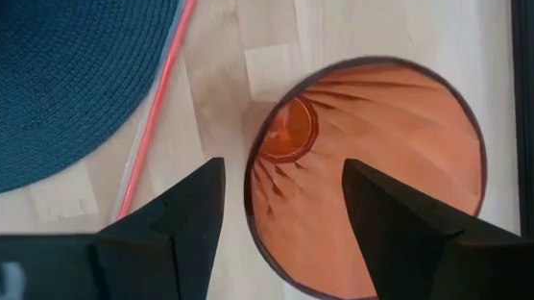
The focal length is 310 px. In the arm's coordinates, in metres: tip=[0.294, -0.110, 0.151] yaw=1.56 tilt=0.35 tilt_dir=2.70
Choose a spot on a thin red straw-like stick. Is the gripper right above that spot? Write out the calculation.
Thin red straw-like stick: at (137, 174)
Where the gripper would land: (238, 137)
Offset right in the picture ≈ -0.084 m
Offset up in the picture ≈ -0.031 m
Picture right, in the arm's axes = (cos(yaw), sin(yaw)) = (cos(1.56), sin(1.56)) = (0.011, 1.000)
Picture up, in the arm's axes = (-sin(yaw), cos(yaw)) = (-1.000, 0.011)
Move = offset right × picture right + offset up × picture up = -0.084 × (0.011, 1.000) + (-0.031) × (-1.000, 0.011) = (0.030, -0.084) m
New position = tip + move = (0.294, -0.110) + (0.030, -0.084) = (0.324, -0.194) m
Distance to move = √(0.030² + (-0.084)²) = 0.089 m
Lined up (within 0.02 m)? 0.089 ≥ 0.02, so no
